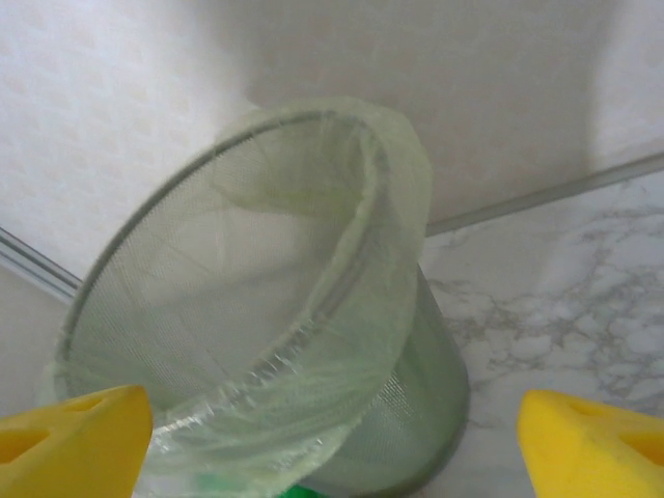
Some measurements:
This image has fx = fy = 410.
- point (542, 351) range from camera (cm): 39.9
- point (150, 325) range from camera (cm): 35.7
- point (506, 308) range from camera (cm): 44.5
- point (626, 230) range from camera (cm): 43.3
- point (587, 174) range from camera (cm): 51.2
